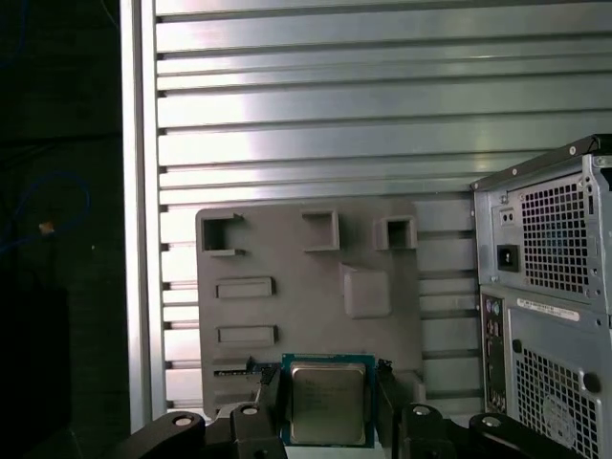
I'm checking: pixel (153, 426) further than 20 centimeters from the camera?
No
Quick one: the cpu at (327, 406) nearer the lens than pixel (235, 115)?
Yes
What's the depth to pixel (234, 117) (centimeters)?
38.8 centimeters, roughly.
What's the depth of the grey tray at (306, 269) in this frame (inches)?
About 14.7 inches from the camera.
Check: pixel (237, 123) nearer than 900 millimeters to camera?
Yes
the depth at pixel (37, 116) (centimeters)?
125.5 centimeters.
